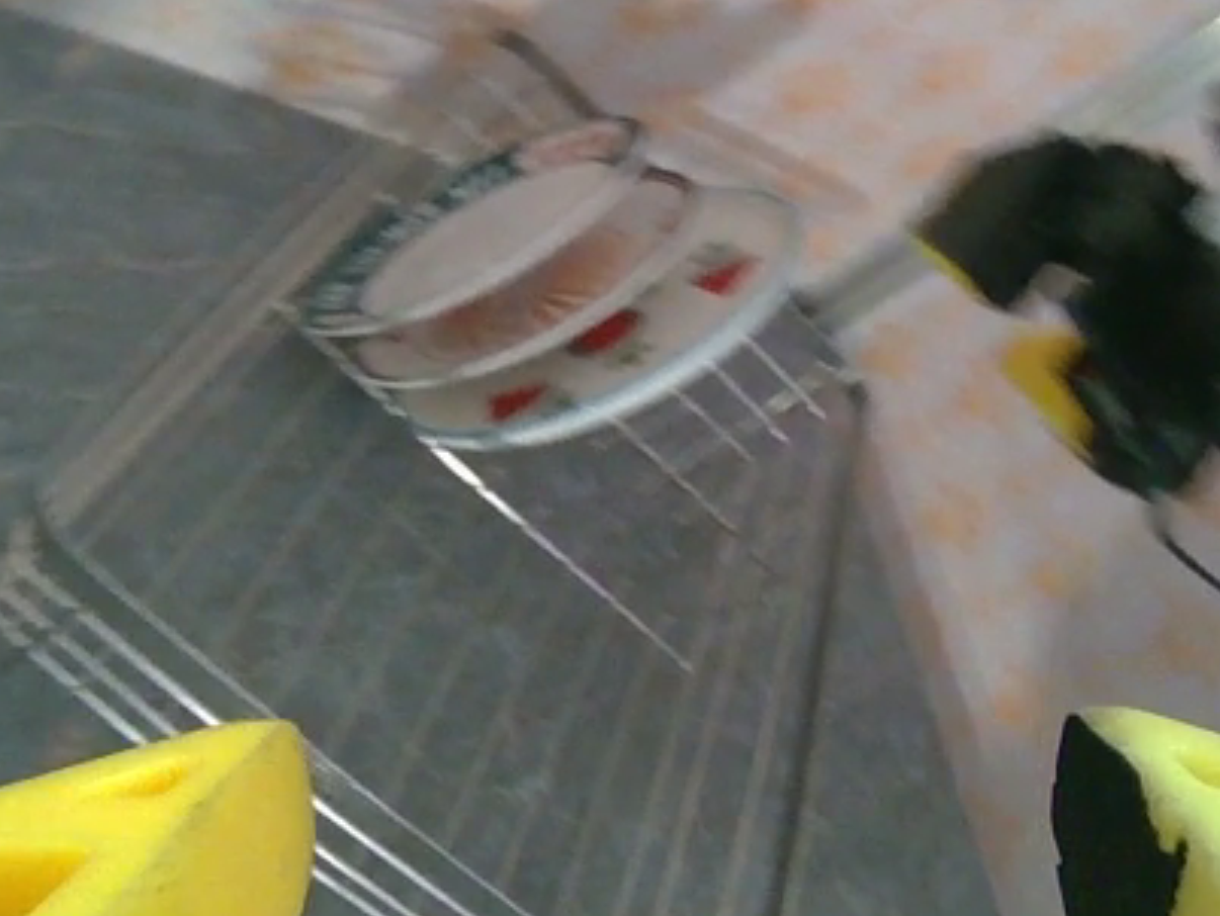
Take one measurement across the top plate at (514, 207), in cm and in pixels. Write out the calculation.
Physical size ~ 17.5 cm
Edge pixels: (307, 330), (639, 134)
Size in pixels = sqrt((639 - 307)**2 + (330 - 134)**2) = 386 px
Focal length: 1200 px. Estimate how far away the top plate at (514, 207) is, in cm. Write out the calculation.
Distance = focal length * physical size / size in pixels = 1200 * 17.5 / 386 = 54.4 cm
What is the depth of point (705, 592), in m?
0.69
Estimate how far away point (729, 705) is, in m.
0.66
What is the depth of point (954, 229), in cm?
39.0
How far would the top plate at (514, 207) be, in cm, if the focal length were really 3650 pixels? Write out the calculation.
Distance = focal length * physical size / size in pixels = 3650 * 17.5 / 386 = 165.5 cm
